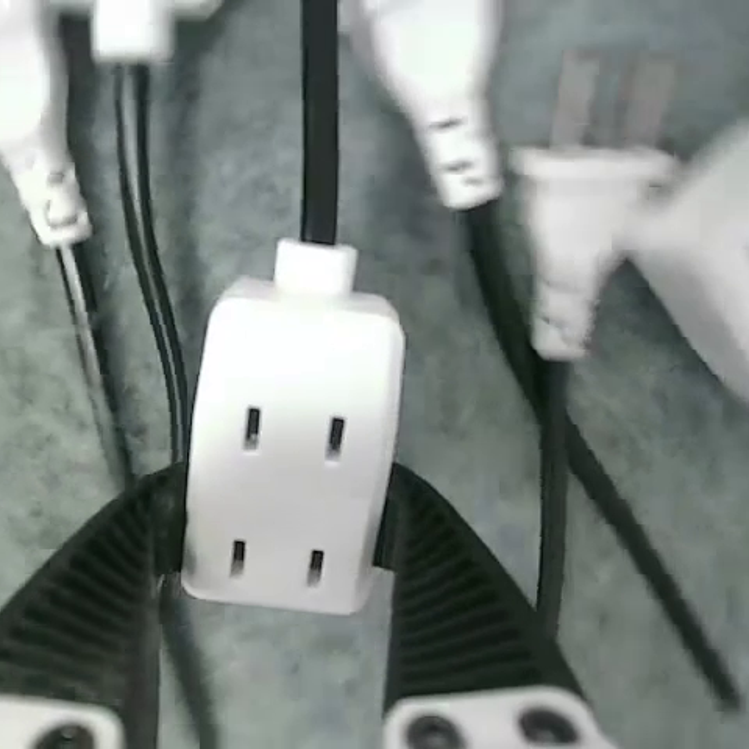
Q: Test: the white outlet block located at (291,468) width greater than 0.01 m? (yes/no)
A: Yes.
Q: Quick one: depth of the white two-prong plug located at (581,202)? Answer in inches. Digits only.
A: 5.1
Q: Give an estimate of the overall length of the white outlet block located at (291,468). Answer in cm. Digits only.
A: 6.0
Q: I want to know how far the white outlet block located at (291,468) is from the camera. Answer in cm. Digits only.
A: 11.3
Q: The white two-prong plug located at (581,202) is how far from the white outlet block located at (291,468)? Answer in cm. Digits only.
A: 7.2
